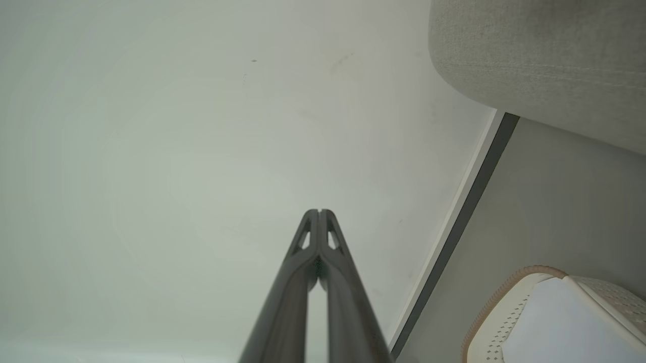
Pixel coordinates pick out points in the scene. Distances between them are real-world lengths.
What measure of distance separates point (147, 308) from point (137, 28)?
776mm

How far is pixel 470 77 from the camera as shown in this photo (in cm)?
28.5

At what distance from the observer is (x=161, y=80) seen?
46.9 centimetres

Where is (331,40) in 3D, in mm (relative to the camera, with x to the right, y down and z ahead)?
(19, -298, 454)

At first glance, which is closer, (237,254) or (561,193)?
(561,193)

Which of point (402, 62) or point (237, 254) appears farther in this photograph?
point (237, 254)

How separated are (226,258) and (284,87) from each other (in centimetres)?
47.7

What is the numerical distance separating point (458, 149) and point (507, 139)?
0.118 meters

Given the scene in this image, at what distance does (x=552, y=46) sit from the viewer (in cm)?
16.8

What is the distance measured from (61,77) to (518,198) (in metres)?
0.971

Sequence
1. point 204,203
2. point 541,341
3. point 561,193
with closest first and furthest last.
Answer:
point 541,341 < point 561,193 < point 204,203

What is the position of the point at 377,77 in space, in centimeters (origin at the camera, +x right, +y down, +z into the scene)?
(11.0, -24.6, 48.9)

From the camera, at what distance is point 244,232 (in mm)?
652

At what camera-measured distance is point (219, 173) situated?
56.9 centimetres

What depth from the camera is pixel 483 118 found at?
543mm

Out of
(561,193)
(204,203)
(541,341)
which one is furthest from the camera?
(204,203)

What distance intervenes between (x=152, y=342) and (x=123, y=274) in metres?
0.339

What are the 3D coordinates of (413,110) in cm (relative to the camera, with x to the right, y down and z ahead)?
(19.6, -19.4, 52.5)

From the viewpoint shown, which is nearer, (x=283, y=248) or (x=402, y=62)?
(x=402, y=62)

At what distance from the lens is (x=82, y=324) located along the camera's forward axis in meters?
0.793

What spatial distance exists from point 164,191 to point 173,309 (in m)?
0.434

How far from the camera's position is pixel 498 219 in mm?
588

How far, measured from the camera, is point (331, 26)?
0.443 metres
